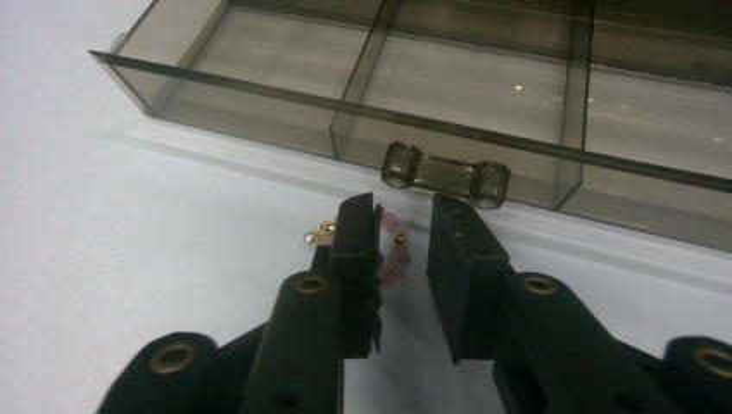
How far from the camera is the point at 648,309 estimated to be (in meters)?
0.10

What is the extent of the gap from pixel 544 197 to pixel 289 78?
4.09 inches

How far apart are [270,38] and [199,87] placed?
60mm

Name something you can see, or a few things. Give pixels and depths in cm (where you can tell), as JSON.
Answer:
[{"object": "drawer handle", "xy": [444, 176], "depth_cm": 10.8}, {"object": "small pink bead bracelet", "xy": [392, 250]}]

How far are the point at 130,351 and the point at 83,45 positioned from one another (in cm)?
14.0

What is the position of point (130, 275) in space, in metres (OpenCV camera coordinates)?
(-0.072, 0.021, 0.115)

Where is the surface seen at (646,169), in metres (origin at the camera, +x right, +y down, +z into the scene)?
(0.066, -0.009, 0.088)

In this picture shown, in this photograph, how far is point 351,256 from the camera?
7.0 cm

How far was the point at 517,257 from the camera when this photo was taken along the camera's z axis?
0.11m

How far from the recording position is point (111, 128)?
14.2 centimetres

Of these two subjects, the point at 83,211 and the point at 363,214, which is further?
the point at 83,211

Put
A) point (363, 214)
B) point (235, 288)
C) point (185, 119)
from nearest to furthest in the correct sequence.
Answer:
point (363, 214)
point (235, 288)
point (185, 119)

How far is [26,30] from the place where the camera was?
17.1 cm

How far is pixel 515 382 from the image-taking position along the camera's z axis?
62 millimetres

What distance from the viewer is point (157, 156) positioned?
0.443 ft

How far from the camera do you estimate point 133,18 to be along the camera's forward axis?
0.565ft

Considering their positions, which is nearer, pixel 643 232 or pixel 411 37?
pixel 643 232

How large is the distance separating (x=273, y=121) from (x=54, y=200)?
0.08 metres
